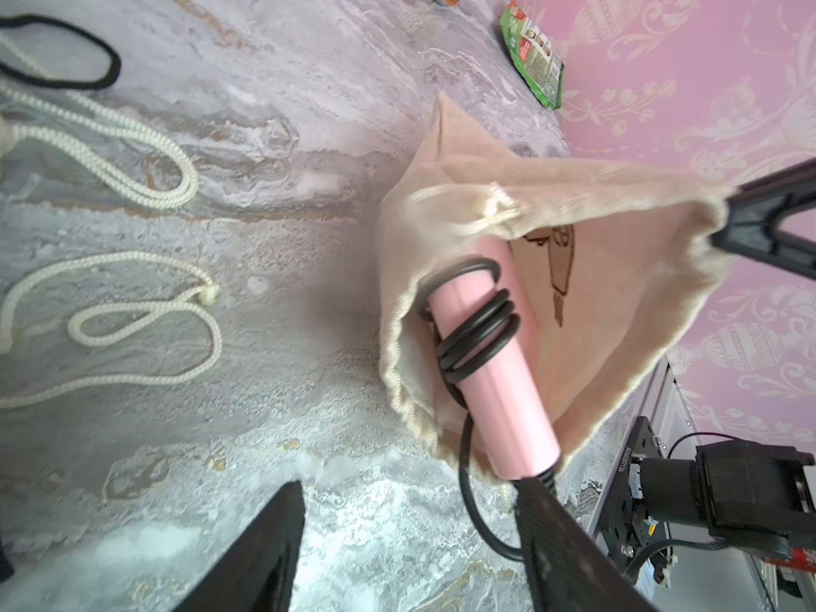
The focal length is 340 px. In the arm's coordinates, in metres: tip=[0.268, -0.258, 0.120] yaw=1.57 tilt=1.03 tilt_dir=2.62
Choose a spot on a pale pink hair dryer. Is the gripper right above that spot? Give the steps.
Pale pink hair dryer: at (487, 361)
Where the gripper would land: (273, 471)
Gap right in the image ≈ 0.041 m
Gap up in the image ≈ 0.041 m
Image right, in the arm's axes = (cos(yaw), sin(yaw)) = (cos(1.57), sin(1.57)) = (0.001, 1.000)
Image up, in the arm's axes = (-sin(yaw), cos(yaw)) = (-1.000, 0.001)
Move = gap right × image right + gap up × image up = 0.041 × (0.001, 1.000) + 0.041 × (-1.000, 0.001) = (-0.041, 0.041) m
Goal = tip + move = (0.268, -0.258) + (-0.041, 0.041) = (0.227, -0.217) m
Distance to move = √((-0.041)² + 0.041²) = 0.058 m
Lined up (within 0.02 m)? 0.058 ≥ 0.02, so no
